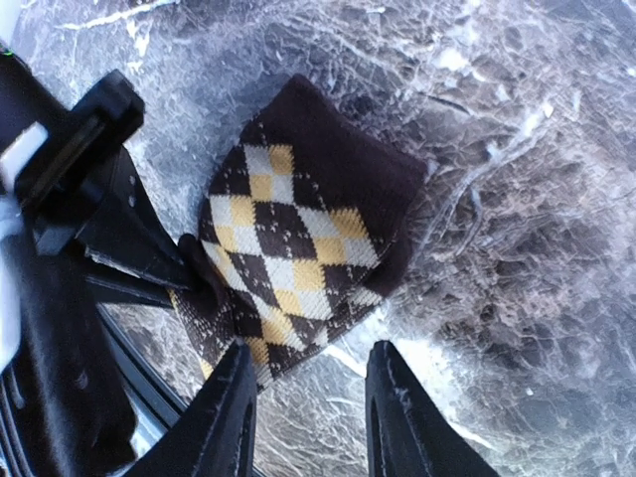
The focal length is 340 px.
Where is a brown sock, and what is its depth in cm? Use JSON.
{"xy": [303, 238], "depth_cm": 13.2}
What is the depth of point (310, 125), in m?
0.130
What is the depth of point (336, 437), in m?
0.155
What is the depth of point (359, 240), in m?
0.123
